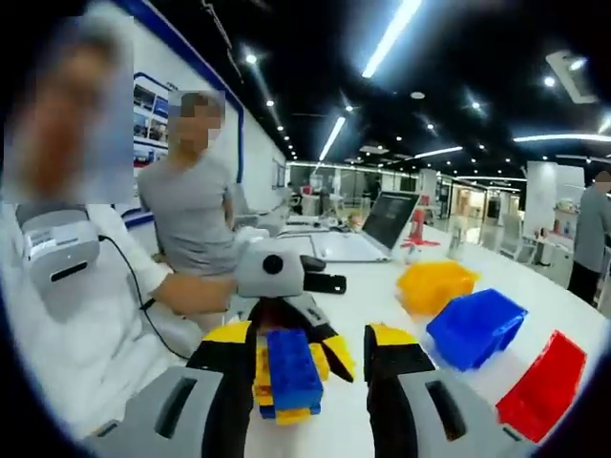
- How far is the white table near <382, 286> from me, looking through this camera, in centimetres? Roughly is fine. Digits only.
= 47
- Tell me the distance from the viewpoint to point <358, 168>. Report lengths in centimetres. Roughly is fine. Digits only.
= 550
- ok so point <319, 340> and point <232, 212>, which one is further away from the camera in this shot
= point <232, 212>
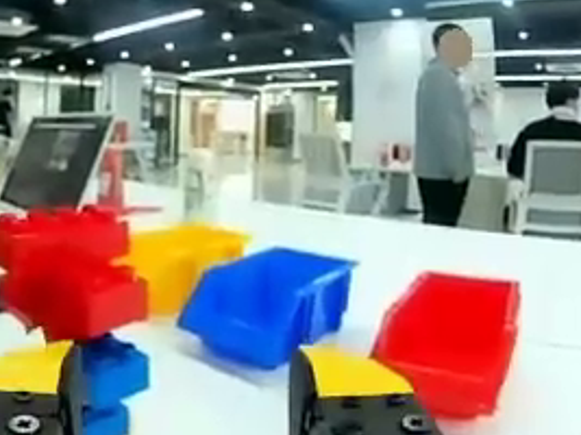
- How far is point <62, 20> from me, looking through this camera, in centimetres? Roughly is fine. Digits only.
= 432
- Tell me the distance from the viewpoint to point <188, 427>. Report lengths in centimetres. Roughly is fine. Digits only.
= 32
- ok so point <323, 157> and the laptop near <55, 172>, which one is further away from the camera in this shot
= point <323, 157>
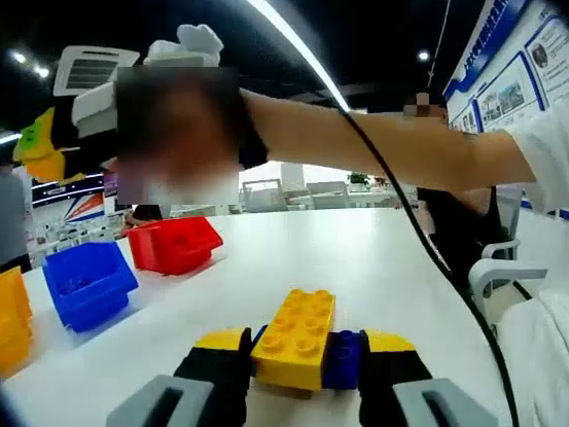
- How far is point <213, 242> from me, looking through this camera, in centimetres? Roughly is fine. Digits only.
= 37
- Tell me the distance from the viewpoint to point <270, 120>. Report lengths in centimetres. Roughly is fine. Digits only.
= 16
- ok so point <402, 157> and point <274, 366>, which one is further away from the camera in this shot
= point <402, 157>
